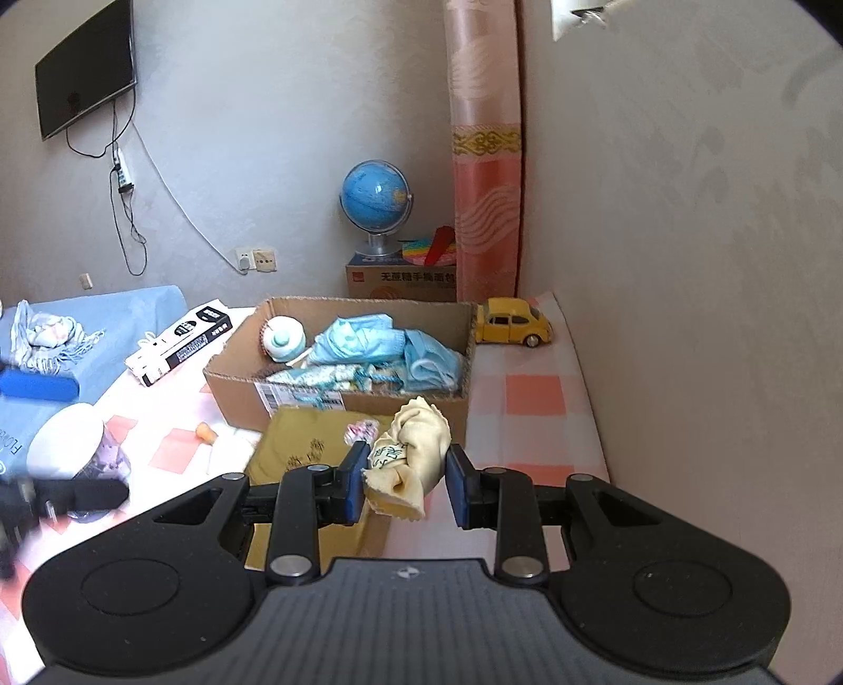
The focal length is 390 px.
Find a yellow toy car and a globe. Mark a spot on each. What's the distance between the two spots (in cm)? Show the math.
Yellow toy car: pixel (505, 320), depth ≈ 41.4 cm
Globe: pixel (375, 198), depth ≈ 101.0 cm
Gap in the image plane ≈ 44.8 cm
Depth gap = 101.0 - 41.4 = 59.6 cm
Total distance = √(gap in the image plane² + depth gap²) = √(44.8² + 59.6²) = 74.6 cm
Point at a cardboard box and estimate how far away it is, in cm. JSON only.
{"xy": [437, 317], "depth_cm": 37.9}
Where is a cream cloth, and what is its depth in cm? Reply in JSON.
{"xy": [408, 457], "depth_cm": 13.0}
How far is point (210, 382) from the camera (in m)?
0.31
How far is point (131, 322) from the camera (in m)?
0.75
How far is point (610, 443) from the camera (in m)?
0.29
